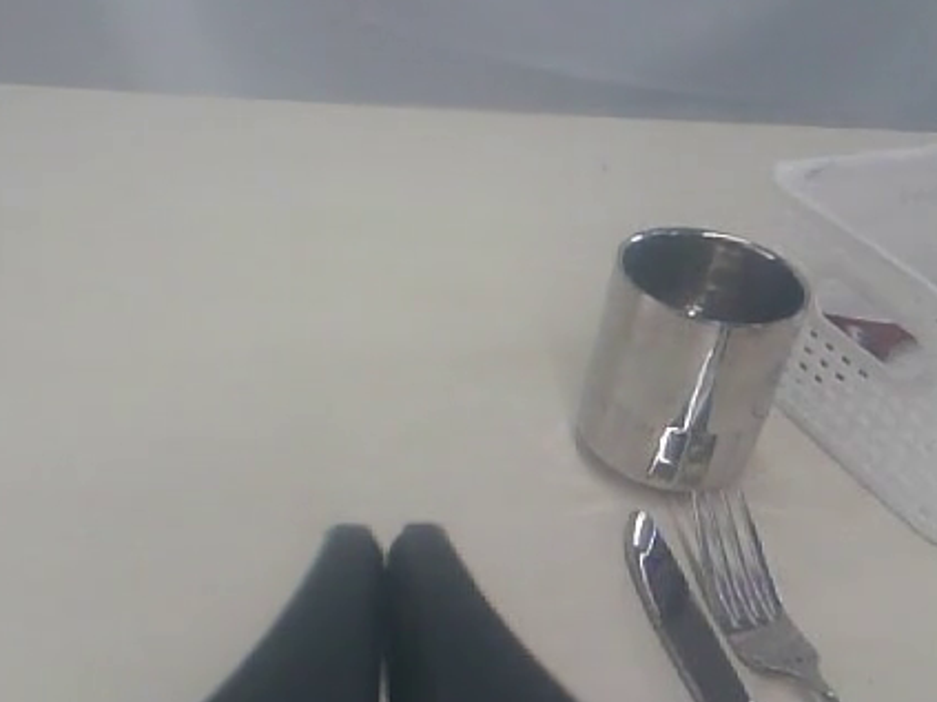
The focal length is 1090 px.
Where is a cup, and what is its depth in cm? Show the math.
Pixel: (678, 284)
Edges: (657, 485), (724, 235)
Apparent size = sqrt((724 - 657)^2 + (485 - 235)^2) = 259 px
Actual size ≈ 9.9 cm
Distance = focal length * actual size / apparent size = 1090 * 9.9 / 259 = 41.7 cm
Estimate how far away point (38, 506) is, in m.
0.377
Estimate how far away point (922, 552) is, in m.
0.399
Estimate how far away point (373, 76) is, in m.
0.805
